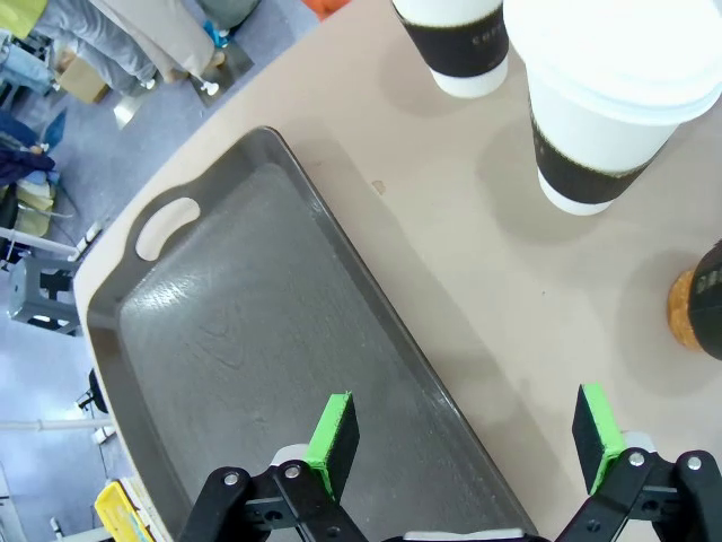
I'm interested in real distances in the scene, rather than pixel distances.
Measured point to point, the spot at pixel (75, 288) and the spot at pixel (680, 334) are 61 cm apart.
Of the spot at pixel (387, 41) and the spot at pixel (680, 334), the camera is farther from the spot at pixel (387, 41).
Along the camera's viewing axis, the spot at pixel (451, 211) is 28 cm out.
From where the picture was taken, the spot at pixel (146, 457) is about 32 cm away.
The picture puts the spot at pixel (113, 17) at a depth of 118 cm.
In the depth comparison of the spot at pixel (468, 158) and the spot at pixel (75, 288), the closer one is the spot at pixel (468, 158).
